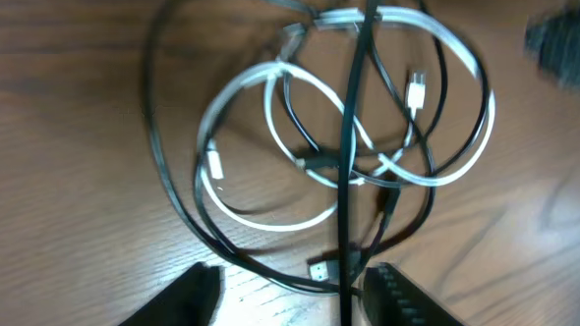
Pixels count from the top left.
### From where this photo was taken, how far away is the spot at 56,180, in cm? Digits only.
17.8

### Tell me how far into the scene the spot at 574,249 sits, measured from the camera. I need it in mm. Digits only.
308

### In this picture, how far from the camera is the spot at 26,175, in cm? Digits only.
17.3

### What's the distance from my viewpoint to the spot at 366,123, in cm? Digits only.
23.5

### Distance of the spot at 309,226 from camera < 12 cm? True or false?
False

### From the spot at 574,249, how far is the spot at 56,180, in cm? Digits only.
43.8

